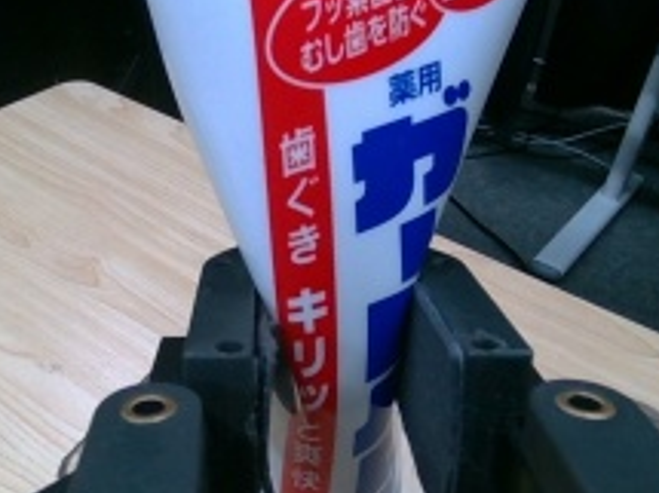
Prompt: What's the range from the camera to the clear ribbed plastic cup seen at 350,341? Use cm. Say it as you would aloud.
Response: Not in view

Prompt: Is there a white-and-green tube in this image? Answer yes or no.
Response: No

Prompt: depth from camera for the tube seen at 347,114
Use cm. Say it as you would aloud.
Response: Seven centimetres

